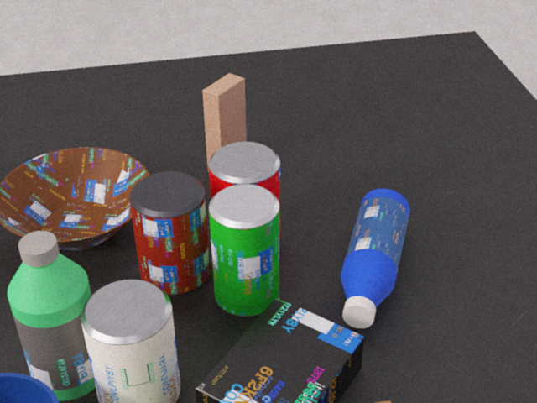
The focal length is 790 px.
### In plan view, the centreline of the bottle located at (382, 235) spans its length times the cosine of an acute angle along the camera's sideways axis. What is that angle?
approximately 75°

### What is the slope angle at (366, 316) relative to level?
approximately 89°

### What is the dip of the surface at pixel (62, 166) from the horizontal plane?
approximately 50°

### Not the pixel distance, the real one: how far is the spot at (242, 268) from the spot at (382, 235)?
approximately 15.6 centimeters

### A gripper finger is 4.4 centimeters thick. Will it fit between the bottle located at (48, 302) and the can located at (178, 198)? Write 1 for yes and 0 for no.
1

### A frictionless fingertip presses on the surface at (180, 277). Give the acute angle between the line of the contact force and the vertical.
approximately 90°

